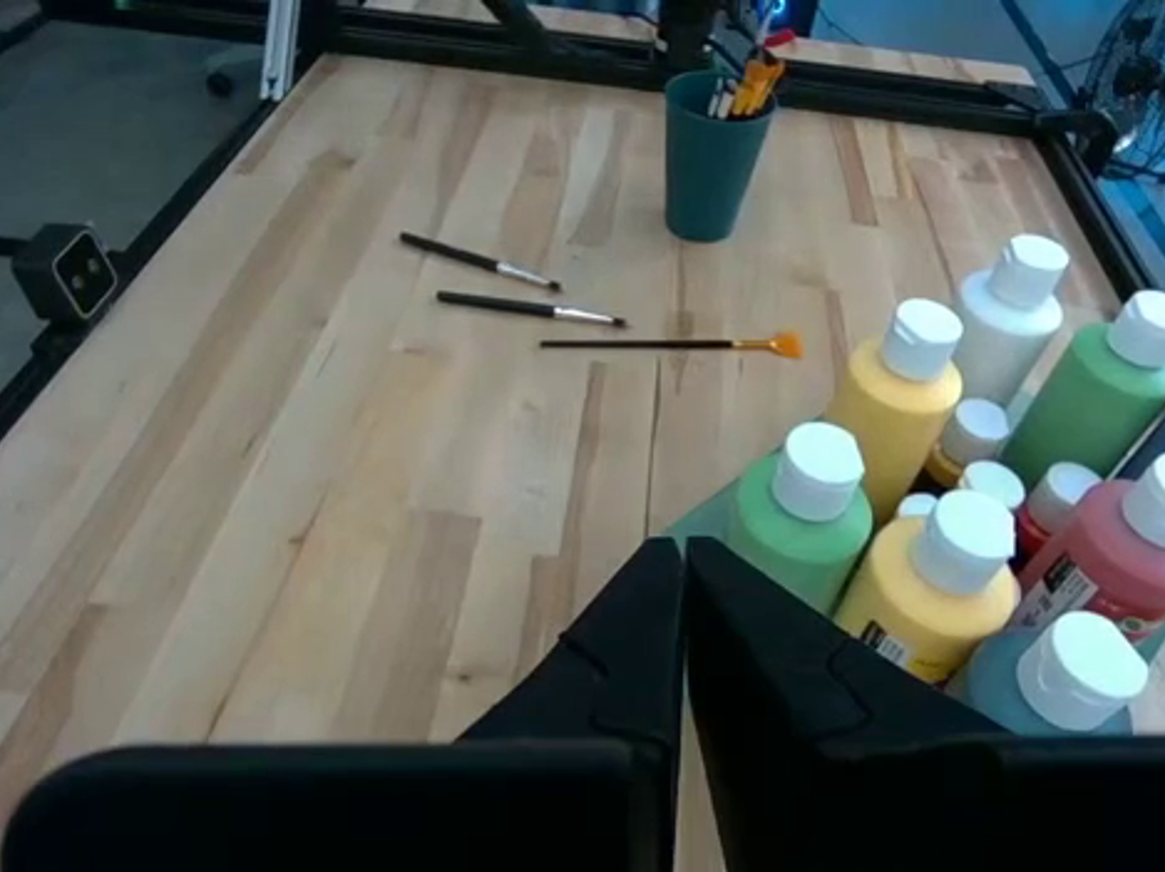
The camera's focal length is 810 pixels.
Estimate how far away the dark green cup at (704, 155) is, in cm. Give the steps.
Actual span ≈ 6.6 cm
Opposite edges: (666, 155), (758, 155)
Span in the image = 758 - 666 = 92 px
Depth = focal length × actual span / span in the image = 810 × 6.6 / 92 = 58.1 cm
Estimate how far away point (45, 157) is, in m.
2.099
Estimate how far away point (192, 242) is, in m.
0.577
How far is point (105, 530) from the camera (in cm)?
41.0
